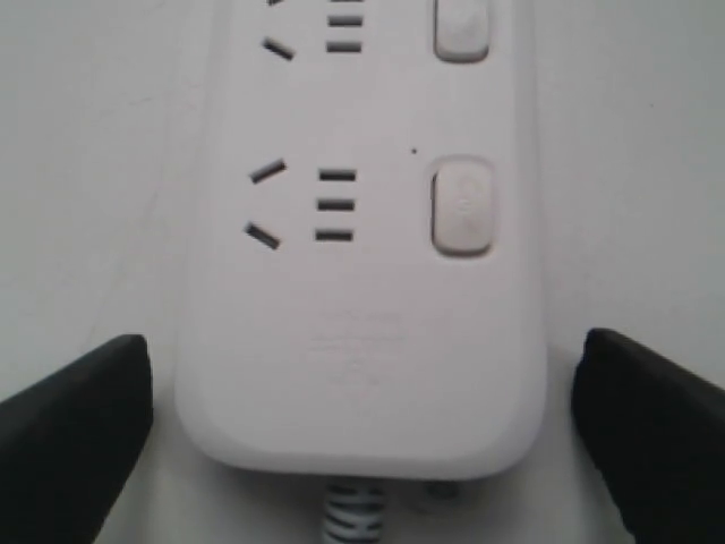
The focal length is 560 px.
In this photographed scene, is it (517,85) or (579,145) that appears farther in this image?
(579,145)

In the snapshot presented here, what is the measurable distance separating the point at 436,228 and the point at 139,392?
0.069 m

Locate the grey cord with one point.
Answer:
(357, 517)

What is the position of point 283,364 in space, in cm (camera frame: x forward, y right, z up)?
(10.4, -1.4, -2.2)

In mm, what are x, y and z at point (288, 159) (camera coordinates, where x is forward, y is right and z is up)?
(115, -15, 18)

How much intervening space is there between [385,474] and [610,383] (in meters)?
0.047

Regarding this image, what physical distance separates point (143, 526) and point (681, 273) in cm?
13.8

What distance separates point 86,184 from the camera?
0.480ft

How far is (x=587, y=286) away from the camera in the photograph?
0.135 m

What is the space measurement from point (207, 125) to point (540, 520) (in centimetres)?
11.3

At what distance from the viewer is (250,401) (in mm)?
103

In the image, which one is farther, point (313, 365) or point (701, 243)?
point (701, 243)

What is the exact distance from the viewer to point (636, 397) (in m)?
0.102

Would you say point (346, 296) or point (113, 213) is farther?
point (113, 213)

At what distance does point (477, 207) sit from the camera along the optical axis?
11.0 cm

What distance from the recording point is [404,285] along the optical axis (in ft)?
0.351

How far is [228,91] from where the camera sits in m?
0.121

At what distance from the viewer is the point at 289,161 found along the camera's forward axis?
11.5cm
